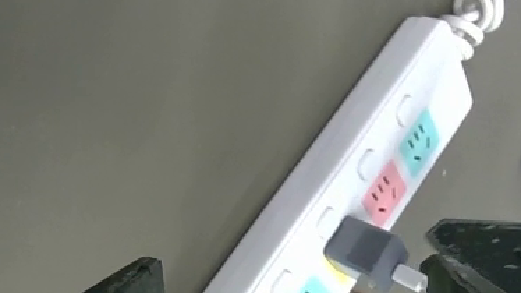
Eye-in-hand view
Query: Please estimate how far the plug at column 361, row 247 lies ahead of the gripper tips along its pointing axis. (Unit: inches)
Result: 3.4 in
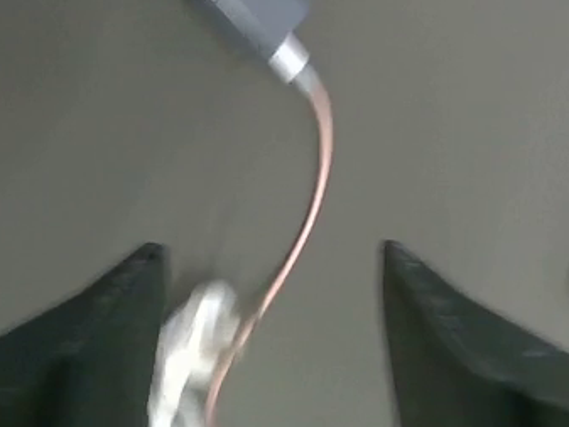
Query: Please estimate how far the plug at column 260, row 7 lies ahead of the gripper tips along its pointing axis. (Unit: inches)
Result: 4.8 in
